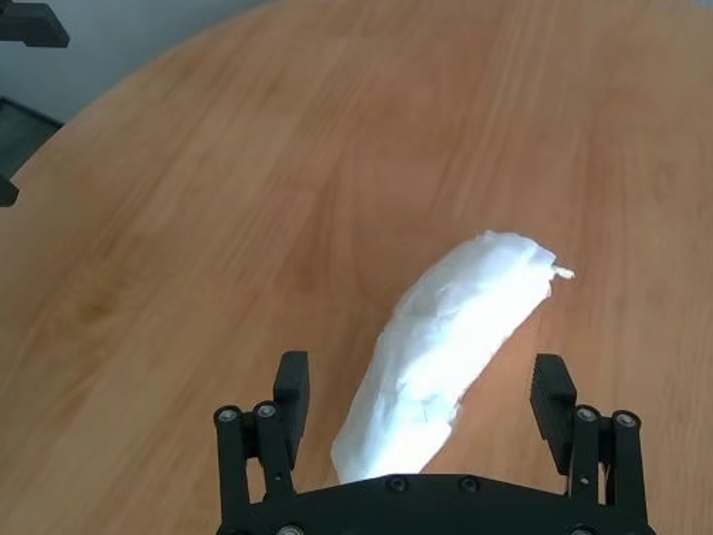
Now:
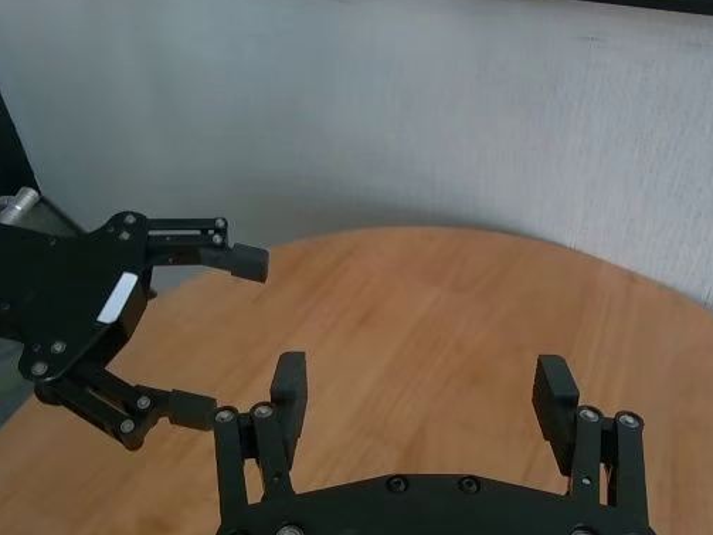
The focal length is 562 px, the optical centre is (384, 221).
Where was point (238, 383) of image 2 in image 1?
[153, 179]
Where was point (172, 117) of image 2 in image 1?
out of view
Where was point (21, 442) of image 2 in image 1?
out of view
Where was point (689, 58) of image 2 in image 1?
out of view
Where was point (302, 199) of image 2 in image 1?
[221, 5]
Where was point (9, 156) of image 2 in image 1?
out of view
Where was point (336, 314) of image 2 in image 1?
[245, 89]
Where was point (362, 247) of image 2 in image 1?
[267, 21]
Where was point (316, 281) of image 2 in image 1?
[223, 65]
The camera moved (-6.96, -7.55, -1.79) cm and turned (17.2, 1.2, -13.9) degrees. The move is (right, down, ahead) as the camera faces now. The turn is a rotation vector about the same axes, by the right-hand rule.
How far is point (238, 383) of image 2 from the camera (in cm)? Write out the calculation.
In image 1: (153, 179)
Lens distortion: small
With the camera's turn undone = (153, 179) rotated by (-17.2, -1.2, 13.9) degrees = (134, 291)
Shift in x = 134 − 238 = -104 px
Pixels from centre = 134 − 384 = -250 px
Depth = (focal length × move right − pixels from centre × move ahead) ÷ shift = (562 × (-6.96) − (-250) × (-1.79)) ÷ (-104) = (-3911.52 − 447.5) ÷ (-104) = -4359.02 ÷ (-104) = 41.9 cm
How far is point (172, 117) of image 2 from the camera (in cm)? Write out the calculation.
In image 1: out of view, so can't triangulate
Depth by eye ≈ 105.3 cm
